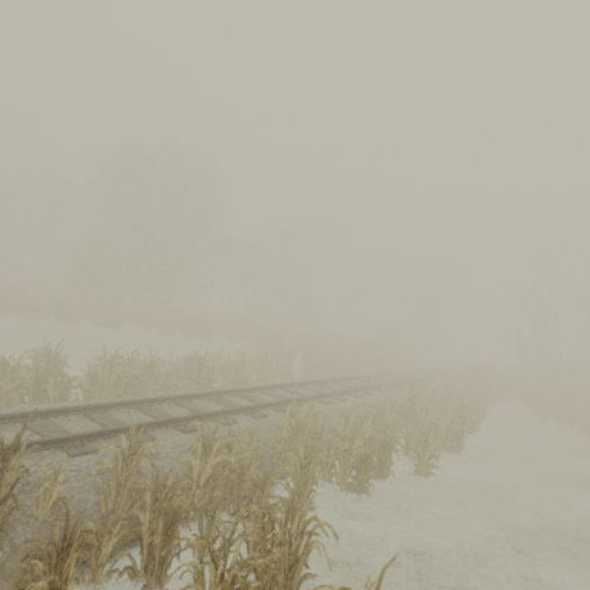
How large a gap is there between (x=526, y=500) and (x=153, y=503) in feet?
34.9

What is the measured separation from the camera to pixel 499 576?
25.3ft

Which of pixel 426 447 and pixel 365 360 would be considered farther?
pixel 365 360

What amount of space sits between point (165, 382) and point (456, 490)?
1022 centimetres

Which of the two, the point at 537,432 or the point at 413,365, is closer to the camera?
the point at 537,432

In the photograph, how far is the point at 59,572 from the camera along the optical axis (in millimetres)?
5244

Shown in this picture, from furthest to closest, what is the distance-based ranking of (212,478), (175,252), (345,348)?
(175,252)
(345,348)
(212,478)

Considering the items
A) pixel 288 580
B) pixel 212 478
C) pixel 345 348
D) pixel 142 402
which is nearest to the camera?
pixel 288 580

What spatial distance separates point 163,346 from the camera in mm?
27117

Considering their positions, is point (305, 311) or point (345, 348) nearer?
point (345, 348)

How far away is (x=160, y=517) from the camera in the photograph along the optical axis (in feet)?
19.9

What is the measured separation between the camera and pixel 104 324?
28.7 m

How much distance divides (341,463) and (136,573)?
4.99 meters

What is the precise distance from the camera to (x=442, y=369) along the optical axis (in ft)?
106

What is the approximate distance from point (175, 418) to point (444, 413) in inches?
373

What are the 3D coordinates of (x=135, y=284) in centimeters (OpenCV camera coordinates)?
(-1197, -79, 3256)

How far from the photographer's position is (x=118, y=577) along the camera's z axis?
5756mm

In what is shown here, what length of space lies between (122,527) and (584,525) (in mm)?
11168

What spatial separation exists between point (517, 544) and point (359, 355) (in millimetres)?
16794
